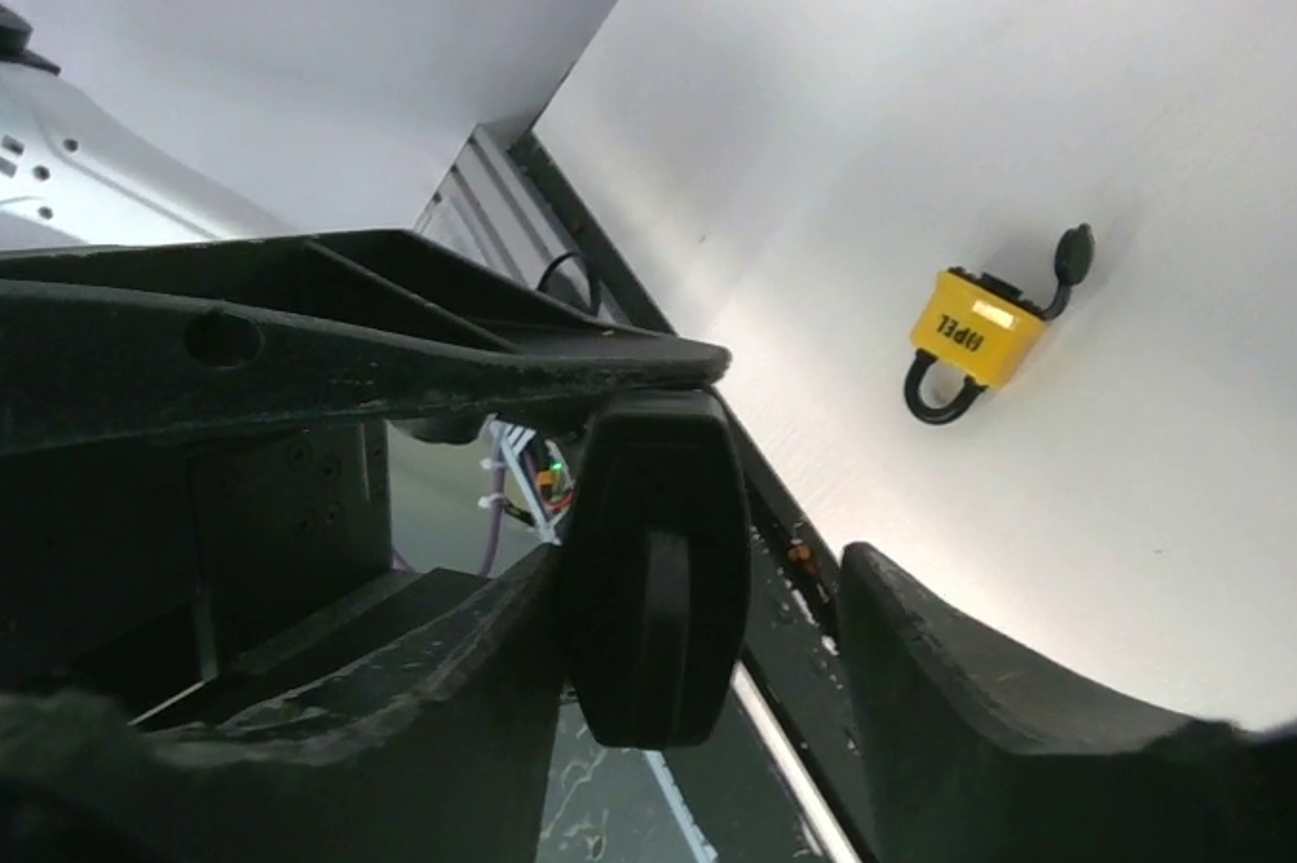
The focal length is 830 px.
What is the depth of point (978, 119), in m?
0.390
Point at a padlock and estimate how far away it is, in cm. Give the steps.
Pixel: (977, 329)
Endpoints: (940, 274), (1032, 345)
Apparent size = sqrt((1032 - 940)**2 + (345 - 274)**2) = 116 px
Real size ~ 4.9 cm
Depth = focal length * real size / apparent size = 830 * 4.9 / 116 = 35.1 cm
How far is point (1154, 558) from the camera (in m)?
0.306
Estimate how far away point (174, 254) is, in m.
0.125
